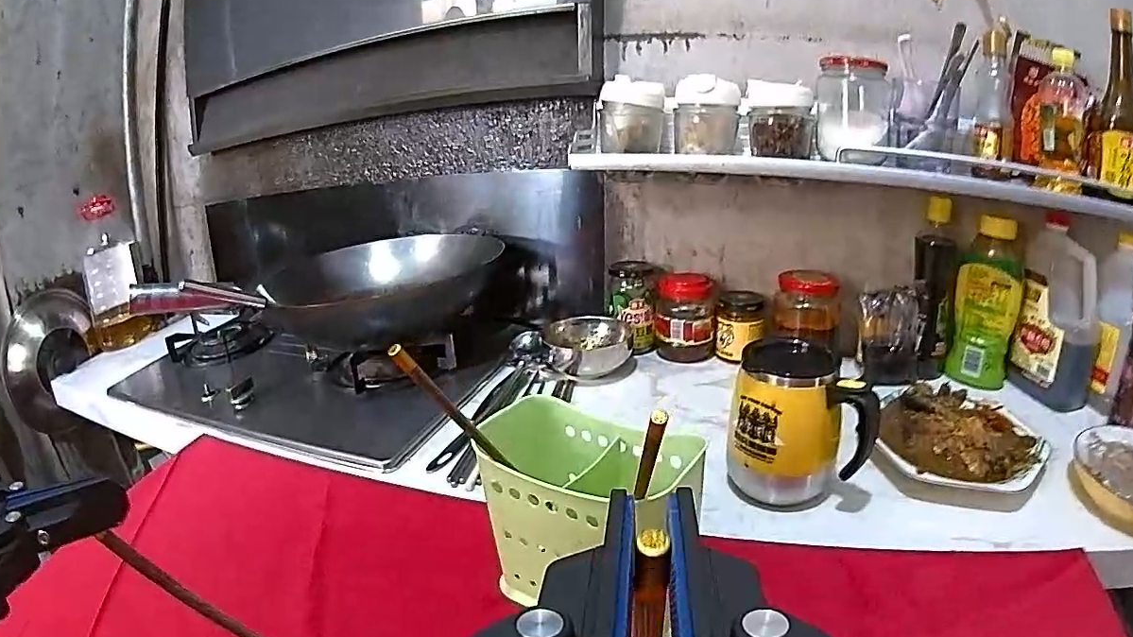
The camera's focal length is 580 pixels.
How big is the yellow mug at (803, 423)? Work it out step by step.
Real size: about 14.7 cm
Opposite edges: (794, 505), (814, 342)
Size in the image = sqrt((814 - 794)^2 + (505 - 342)^2) = 164 px
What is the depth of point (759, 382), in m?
0.479
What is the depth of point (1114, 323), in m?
0.606
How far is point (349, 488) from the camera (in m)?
0.520
